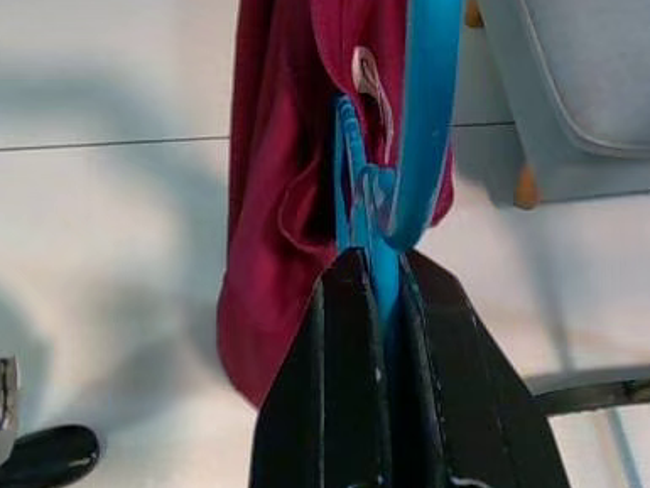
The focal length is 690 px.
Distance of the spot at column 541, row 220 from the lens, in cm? 102.4 cm
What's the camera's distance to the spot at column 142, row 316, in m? 0.939 m
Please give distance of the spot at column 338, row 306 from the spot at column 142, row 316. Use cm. 89.4 cm
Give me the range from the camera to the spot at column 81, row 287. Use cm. 95.1 cm
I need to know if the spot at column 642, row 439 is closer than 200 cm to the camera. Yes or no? yes
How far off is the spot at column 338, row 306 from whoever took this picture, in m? 0.084 m
